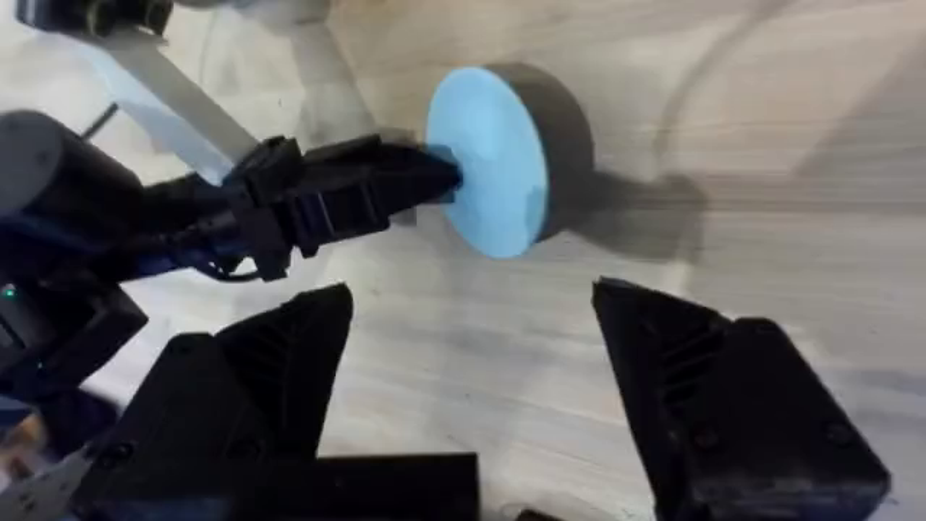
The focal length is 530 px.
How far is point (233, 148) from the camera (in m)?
0.306
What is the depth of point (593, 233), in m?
0.317
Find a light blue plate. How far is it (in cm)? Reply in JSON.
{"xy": [481, 123], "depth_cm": 30.3}
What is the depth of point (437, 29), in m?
0.333
